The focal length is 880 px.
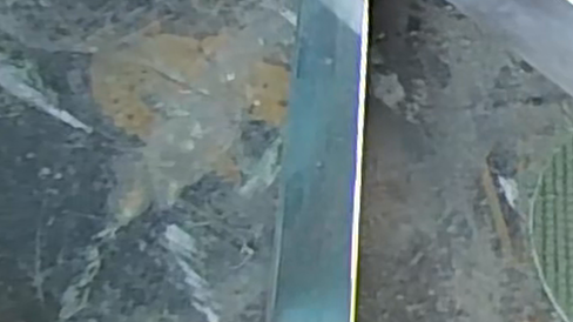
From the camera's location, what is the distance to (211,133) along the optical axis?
0.30 meters

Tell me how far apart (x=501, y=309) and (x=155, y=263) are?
0.11 meters

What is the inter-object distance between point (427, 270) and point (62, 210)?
0.388 feet

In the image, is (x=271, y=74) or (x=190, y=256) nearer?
(x=190, y=256)

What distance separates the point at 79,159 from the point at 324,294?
0.320ft

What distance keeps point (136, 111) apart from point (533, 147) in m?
0.14

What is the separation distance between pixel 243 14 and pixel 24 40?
0.261ft

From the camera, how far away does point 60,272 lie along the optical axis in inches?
10.84

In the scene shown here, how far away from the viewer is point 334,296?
25.7 cm

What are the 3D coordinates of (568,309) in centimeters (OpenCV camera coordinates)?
(8.7, 4.6, 26.7)

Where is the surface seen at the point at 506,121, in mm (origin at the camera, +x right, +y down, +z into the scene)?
(77, -14, 304)

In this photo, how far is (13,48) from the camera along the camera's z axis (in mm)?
318

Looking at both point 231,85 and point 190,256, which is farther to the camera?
point 231,85

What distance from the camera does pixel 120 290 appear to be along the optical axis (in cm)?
27.2

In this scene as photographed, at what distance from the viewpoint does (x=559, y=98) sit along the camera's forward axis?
30.9 centimetres

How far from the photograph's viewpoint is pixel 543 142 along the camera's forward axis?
0.984 feet

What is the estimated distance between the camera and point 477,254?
0.28m

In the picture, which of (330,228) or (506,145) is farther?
(506,145)

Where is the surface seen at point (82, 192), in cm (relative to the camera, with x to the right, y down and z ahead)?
(-6.6, 1.0, 29.0)

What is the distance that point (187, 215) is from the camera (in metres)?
0.28

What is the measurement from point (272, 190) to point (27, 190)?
79 millimetres
